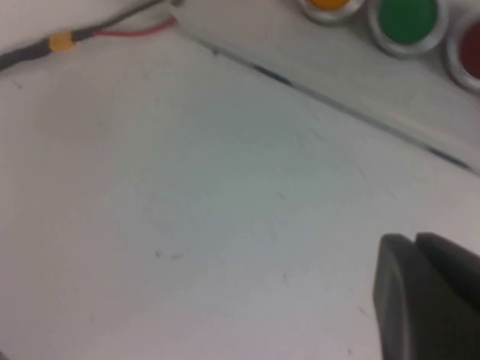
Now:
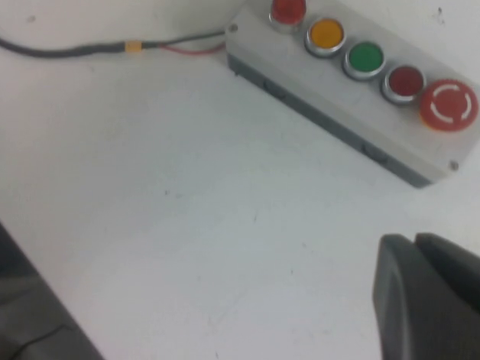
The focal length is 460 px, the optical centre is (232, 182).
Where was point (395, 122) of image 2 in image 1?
[475, 120]
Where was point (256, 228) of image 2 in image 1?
[276, 279]
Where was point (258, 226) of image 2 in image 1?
[279, 276]
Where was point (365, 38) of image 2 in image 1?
out of view
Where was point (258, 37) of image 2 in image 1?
[221, 10]
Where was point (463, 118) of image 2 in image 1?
out of view
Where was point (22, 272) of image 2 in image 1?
out of view
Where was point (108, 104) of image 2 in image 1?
[48, 131]
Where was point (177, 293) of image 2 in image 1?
out of view
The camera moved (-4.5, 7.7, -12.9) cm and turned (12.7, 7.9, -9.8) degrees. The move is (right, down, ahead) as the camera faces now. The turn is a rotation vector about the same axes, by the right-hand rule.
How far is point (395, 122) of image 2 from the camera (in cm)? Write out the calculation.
Same point in image 1: (475, 120)
Lens distortion: small
Corrected for the turn = (475, 120) rotated by (-12.7, -7.9, 9.8) degrees = (398, 257)
Parallax in y = 257 - 122 = 135 px
Pixels from centre = 257 - 182 = 75 px
Depth = (focal length * move down - pixels from centre * move ahead) / parallax = (460 * 7.7 - 75 * (-12.9)) / 135 = (3542 - (-967.5)) / 135 = 4509.5 / 135 = 33.4 cm
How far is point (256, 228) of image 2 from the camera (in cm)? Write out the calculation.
Same point in image 1: (276, 279)
Lens distortion: small
Corrected for the turn = (276, 279) rotated by (-12.7, -7.9, 9.8) degrees = (186, 393)
Parallax in y = 393 - 228 = 165 px
Pixels from centre = 393 - 182 = 211 px
Depth = (focal length * move down - pixels from centre * move ahead) / parallax = (460 * 7.7 - 211 * (-12.9)) / 165 = (3542 - (-2721.9)) / 165 = 6263.9 / 165 = 38.0 cm
